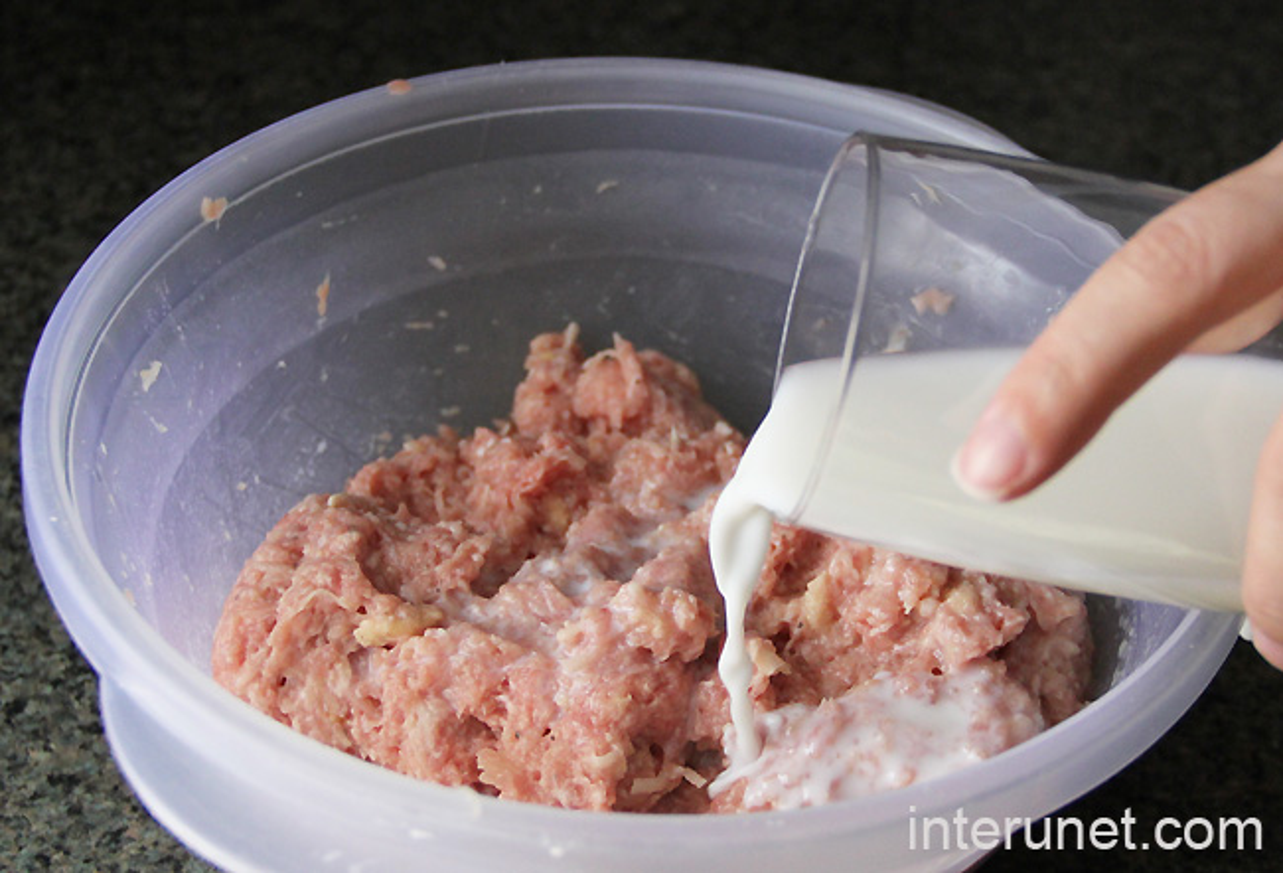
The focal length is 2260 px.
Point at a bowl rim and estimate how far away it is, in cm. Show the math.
Pixel: (385, 789)
Opposite edges: (30, 423), (1205, 680)
Apparent size = sqrt((1205 - 30)^2 + (680 - 423)^2) = 1203 px
Actual size: about 21.5 cm
Distance from the camera = focal length * actual size / apparent size = 2260 * 21.5 / 1203 = 40.4 cm
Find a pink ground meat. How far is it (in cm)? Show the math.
Pixel: (599, 605)
Opposite edges: (231, 593), (1084, 623)
Apparent size = sqrt((1084 - 231)^2 + (623 - 593)^2) = 854 px
Actual size: about 17.5 cm
Distance from the camera = focal length * actual size / apparent size = 2260 * 17.5 / 854 = 46.3 cm
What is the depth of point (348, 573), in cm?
46.4
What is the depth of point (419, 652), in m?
0.450
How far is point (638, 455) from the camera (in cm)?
51.7
